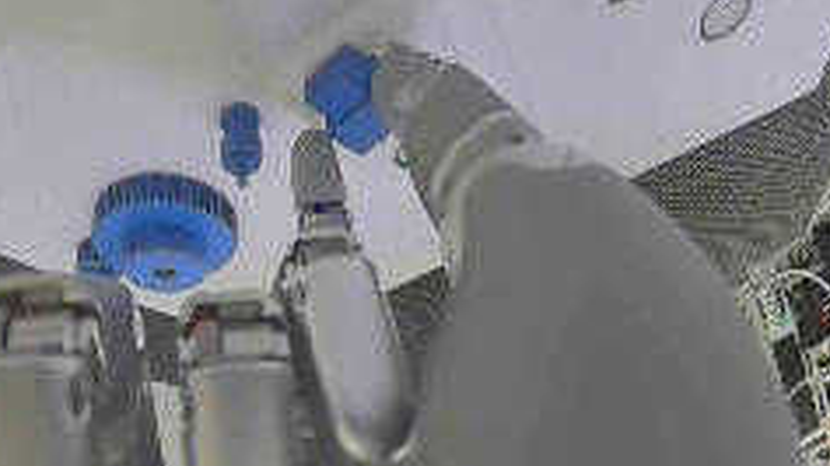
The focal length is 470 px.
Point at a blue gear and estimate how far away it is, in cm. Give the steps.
Position in the image: (166, 233)
Opposite edges: (164, 173), (164, 289)
Span in the image = 289 − 173 = 116 px
Actual span ≈ 4.3 cm
Depth = focal length × actual span / span in the image = 470 × 4.3 / 116 = 17.4 cm
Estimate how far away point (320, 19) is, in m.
0.131
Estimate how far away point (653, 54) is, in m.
0.164
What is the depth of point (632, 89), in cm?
17.8
